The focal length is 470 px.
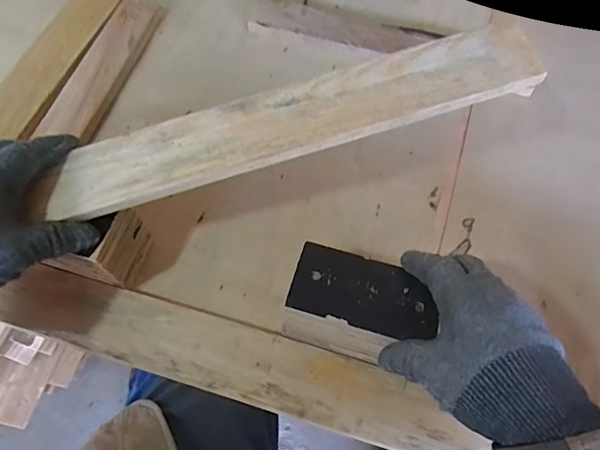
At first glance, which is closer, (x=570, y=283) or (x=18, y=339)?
(x=570, y=283)

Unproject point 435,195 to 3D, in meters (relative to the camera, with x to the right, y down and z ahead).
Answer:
(0.146, -0.032, 0.503)

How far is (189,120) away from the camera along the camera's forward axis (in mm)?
379

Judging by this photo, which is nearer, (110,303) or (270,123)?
(270,123)

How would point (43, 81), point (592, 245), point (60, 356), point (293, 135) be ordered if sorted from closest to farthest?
point (293, 135) < point (592, 245) < point (43, 81) < point (60, 356)

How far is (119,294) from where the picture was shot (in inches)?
17.04

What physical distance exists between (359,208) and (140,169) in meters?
0.23

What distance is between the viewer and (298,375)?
1.334 ft

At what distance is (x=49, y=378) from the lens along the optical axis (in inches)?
34.63

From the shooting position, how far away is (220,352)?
41.1 centimetres

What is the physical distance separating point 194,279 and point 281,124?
0.590 ft

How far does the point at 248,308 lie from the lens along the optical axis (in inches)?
17.52

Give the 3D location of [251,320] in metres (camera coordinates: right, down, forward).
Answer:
(-0.046, 0.090, 0.440)

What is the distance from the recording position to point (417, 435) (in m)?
0.39

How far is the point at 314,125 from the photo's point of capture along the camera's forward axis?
0.37m

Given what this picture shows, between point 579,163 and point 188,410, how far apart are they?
19.77 inches

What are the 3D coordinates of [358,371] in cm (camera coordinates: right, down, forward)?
(5.1, 12.8, 40.8)

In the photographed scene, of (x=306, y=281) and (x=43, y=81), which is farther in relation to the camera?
(x=43, y=81)

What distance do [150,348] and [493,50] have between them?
383 millimetres

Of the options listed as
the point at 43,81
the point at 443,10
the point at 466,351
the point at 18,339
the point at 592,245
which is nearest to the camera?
the point at 466,351

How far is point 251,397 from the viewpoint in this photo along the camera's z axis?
40.3cm

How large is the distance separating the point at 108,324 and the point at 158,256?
81 mm

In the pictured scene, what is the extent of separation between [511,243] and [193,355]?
336mm
